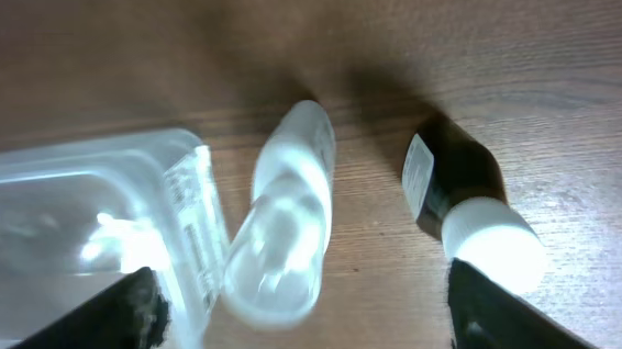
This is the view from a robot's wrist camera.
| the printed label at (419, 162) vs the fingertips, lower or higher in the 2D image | higher |
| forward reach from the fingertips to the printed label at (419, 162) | 0.099m |
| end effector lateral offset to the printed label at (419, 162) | right by 0.069m |
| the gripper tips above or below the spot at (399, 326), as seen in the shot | above |
